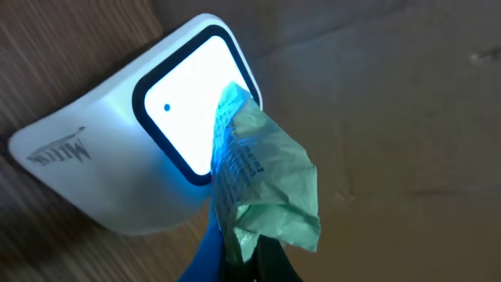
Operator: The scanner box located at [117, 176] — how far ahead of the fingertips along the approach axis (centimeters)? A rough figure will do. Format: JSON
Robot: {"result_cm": 3}
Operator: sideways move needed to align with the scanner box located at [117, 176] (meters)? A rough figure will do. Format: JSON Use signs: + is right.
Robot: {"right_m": -0.06}
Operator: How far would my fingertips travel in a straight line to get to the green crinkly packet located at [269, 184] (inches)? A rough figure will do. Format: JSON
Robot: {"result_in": 1}
